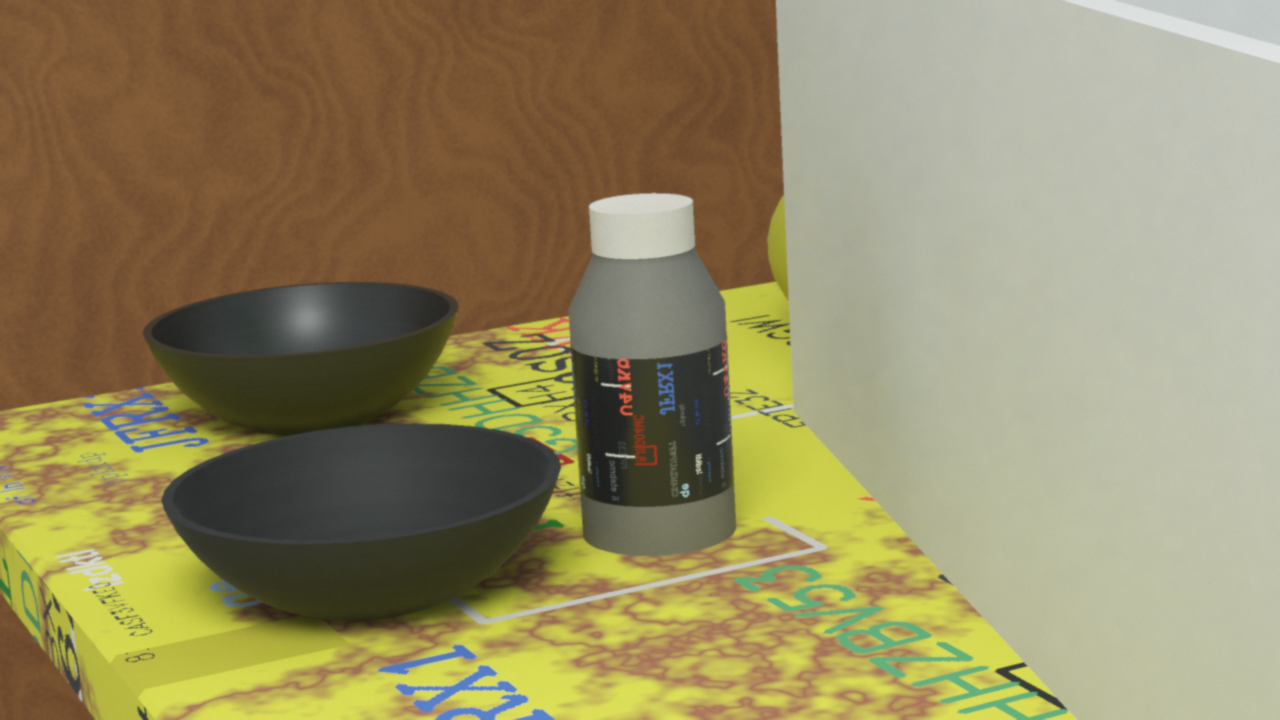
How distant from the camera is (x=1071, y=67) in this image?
54.8cm

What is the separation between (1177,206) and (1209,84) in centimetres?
3.1

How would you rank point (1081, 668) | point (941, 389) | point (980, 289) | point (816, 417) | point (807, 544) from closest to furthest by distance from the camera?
point (1081, 668) → point (980, 289) → point (941, 389) → point (807, 544) → point (816, 417)

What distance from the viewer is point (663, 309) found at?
0.71m

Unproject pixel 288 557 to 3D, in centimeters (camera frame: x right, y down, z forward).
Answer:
(-9.2, 5.2, 65.0)

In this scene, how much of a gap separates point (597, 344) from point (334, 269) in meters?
0.52

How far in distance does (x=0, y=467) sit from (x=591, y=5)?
49.0 cm

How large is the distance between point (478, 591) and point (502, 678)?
68 millimetres

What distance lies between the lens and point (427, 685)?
0.63 meters

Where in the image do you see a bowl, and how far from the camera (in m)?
(303, 327), 0.932 m

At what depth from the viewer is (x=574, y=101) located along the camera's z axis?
4.107ft

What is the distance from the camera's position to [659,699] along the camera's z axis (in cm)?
61.6

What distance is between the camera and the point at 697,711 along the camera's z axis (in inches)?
23.91

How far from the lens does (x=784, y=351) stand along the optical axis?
943 mm

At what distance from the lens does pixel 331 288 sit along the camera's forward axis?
934 mm

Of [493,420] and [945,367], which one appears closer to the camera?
[945,367]

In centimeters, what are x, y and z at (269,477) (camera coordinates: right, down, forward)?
(-11.0, 3.5, 73.7)

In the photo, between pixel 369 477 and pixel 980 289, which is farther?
pixel 369 477
